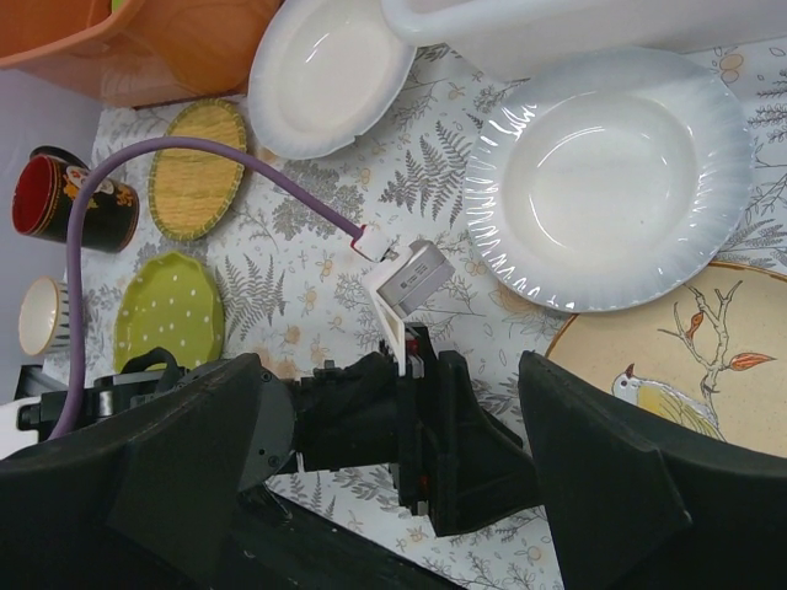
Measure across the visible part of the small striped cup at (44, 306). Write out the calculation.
Actual span ≈ 10.9 cm
Opposite edges: (44, 277), (44, 353)
Span in the image = 353 − 277 = 76 px
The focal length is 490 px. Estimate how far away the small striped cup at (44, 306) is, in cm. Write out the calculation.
Depth = focal length × actual span ÷ span in the image = 490 × 10.9 ÷ 76 = 70.3 cm
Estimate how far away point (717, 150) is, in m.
0.290
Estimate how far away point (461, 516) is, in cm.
26.6
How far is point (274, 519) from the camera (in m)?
0.469
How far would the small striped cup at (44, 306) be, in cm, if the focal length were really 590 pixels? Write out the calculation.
Depth = focal length × actual span ÷ span in the image = 590 × 10.9 ÷ 76 = 84.6 cm
